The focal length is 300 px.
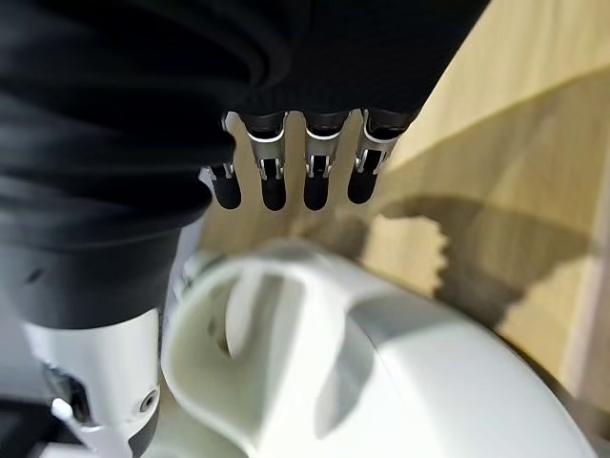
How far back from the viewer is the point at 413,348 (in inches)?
5.03

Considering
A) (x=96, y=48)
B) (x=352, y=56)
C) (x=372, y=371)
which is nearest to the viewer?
(x=96, y=48)

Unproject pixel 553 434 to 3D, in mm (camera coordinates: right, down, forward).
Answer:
(103, 75, 117)

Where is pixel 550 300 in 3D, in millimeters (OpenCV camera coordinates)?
(138, 30, 159)

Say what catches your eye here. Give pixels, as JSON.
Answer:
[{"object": "white slipper", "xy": [381, 383]}]

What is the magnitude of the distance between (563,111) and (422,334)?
14.5 cm

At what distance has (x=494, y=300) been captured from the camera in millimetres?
171

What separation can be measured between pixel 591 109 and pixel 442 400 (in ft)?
0.550

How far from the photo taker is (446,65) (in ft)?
0.225

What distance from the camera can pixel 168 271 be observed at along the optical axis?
7.2 centimetres

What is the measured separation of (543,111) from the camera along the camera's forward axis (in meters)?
0.164

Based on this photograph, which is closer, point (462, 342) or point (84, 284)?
point (84, 284)

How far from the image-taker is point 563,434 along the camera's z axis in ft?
0.386

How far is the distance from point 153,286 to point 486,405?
0.133 meters

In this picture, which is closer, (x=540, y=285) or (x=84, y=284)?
(x=84, y=284)

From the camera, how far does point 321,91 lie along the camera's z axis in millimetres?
73

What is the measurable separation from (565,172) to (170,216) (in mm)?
199

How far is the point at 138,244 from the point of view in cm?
6.1
